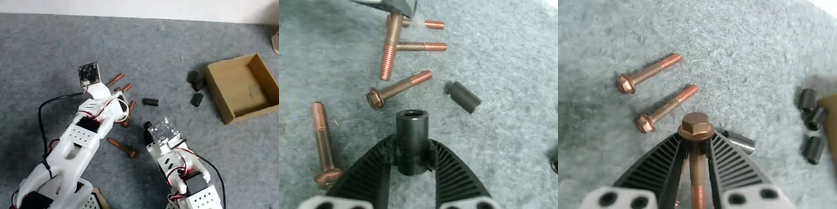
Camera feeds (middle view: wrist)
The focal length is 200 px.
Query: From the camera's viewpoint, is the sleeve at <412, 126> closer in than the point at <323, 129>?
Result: yep
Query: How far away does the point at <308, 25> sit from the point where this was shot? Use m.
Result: Maybe 0.223m.
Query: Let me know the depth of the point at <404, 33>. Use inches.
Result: The camera is 9.7in from the point at <404, 33>.
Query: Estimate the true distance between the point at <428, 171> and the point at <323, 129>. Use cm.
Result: They're about 9.4cm apart.
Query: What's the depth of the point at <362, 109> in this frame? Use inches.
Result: 7.3in or so.
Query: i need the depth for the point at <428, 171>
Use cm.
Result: It's about 16.7cm away.
